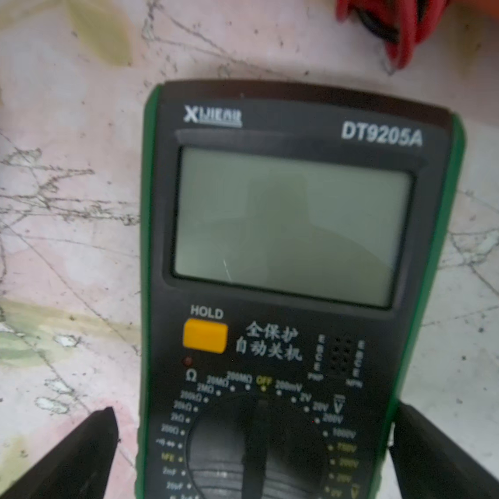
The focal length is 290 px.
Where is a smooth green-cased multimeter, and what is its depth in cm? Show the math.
Pixel: (301, 181)
Edges: (142, 301), (424, 307)
Apparent size = √((424 − 142)² + (307 − 301)²) = 282 px
Real size ≈ 7.8 cm
Depth = focal length × real size ÷ apparent size = 290 × 7.8 ÷ 282 = 8.0 cm
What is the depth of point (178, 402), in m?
0.088
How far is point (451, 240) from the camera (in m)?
0.100
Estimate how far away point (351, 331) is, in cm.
8.0
